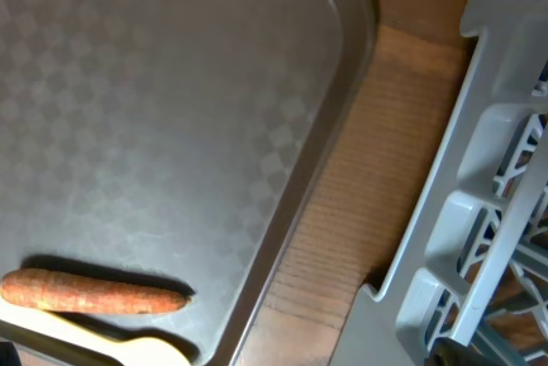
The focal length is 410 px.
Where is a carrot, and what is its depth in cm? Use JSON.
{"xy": [48, 290], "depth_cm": 26.7}
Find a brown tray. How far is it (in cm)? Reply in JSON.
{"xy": [90, 137], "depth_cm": 26.2}
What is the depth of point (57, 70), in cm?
25.3
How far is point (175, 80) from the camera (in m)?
0.247
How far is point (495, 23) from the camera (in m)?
0.188
